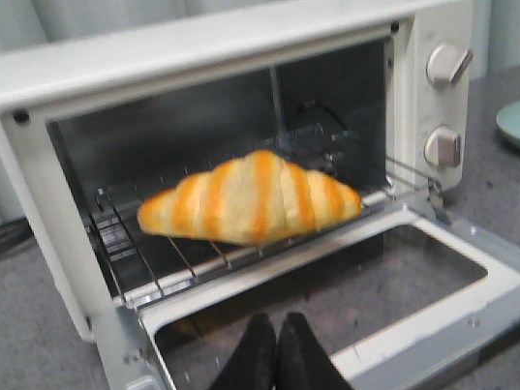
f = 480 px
[request] How far away from the viewer does the bread sit? No need to be exact. Answer in a sentence.
[reply] The distance from the camera to the bread is 0.31 meters.
[request] How far away from the viewer does the oven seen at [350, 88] sit? No need to be exact. Answer in a sentence.
[reply] The distance from the camera to the oven is 0.43 meters.
[request] is the gripper right of the oven
Write 1 for yes and 0 for no.
[reply] 0
[request] Determine the left-right offset of the bread from the fingertips. No need to be exact. Answer in a sentence.
[reply] The side offset from the fingertips to the bread works out to 0.01 meters left.
